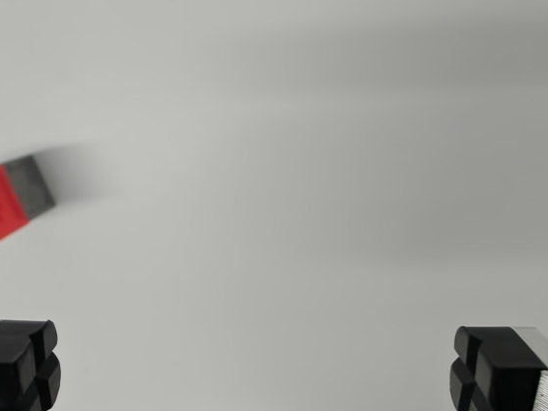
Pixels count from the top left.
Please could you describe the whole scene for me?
The view is mostly an empty, pale grey surface with soft shadows across it. A slightly blurry object with a red part and a dark grey part enters from the left edge. Black gripper fingers appear in the two lower corners.
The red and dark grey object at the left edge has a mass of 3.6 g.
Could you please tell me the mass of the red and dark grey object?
The red and dark grey object has a mass of 3.6 g.
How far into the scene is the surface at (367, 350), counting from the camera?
about 19.9 inches
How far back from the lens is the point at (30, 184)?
about 17.5 inches
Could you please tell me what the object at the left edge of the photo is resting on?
A plain pale grey surface
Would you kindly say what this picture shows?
A red and dark grey object is partly in view at the left edge of a plain pale grey surface, with black gripper fingers in the lower corners.
